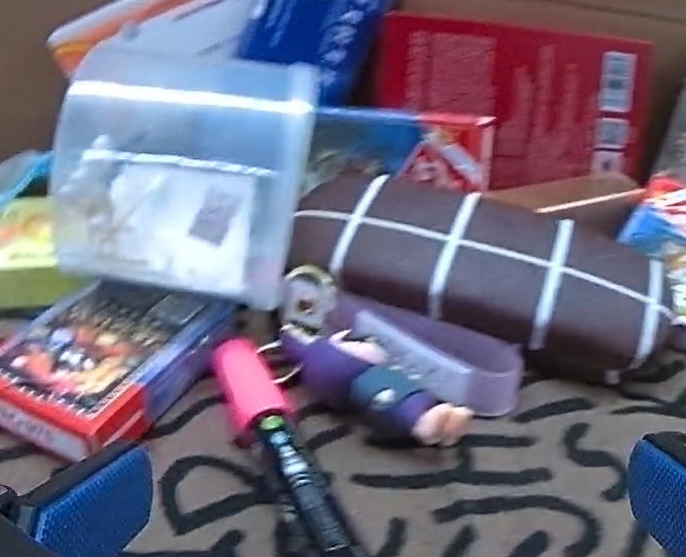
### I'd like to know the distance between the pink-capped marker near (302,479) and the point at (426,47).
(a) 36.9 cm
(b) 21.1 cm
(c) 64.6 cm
b

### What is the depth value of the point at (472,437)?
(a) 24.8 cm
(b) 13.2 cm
a

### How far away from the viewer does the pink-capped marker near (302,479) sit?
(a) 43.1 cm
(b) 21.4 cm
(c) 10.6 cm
b

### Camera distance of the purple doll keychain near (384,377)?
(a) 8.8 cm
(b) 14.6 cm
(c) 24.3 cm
c

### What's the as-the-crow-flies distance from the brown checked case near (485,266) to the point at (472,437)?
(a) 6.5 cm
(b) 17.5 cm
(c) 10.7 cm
a

